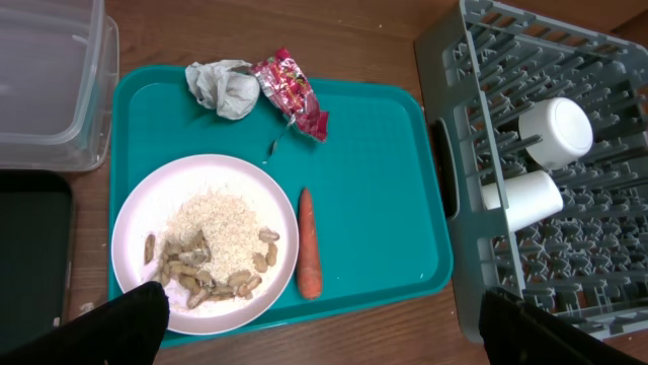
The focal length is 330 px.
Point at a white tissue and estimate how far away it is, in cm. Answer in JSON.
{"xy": [224, 89], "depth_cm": 35.9}
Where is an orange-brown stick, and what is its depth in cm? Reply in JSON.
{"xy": [309, 268], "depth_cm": 37.2}
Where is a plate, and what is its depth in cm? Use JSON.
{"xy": [200, 172], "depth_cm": 36.6}
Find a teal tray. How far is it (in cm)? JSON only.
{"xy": [366, 171], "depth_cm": 46.1}
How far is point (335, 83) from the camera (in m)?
0.467
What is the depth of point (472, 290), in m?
0.440
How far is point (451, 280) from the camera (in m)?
0.470
